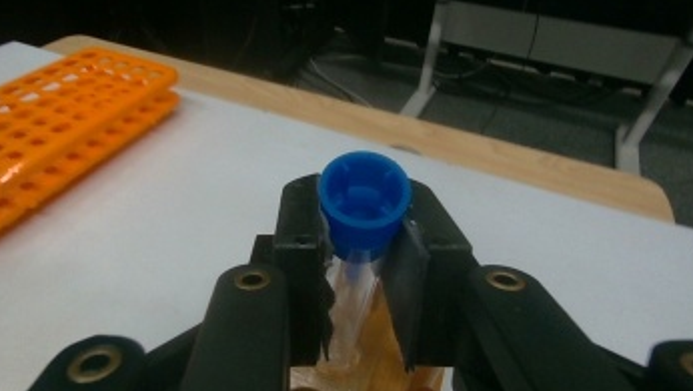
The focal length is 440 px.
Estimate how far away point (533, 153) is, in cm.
46.1
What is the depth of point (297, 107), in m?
0.518
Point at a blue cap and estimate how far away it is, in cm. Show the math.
Position in the image: (365, 185)
Edges: (365, 153), (365, 253)
Apparent span = 253 - 153 = 100 px
True span ≈ 2.1 cm
Depth = focal length * true span / apparent span = 440 * 2.1 / 100 = 9.2 cm
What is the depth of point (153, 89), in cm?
41.2
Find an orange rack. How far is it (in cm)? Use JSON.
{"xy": [25, 135], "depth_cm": 35.0}
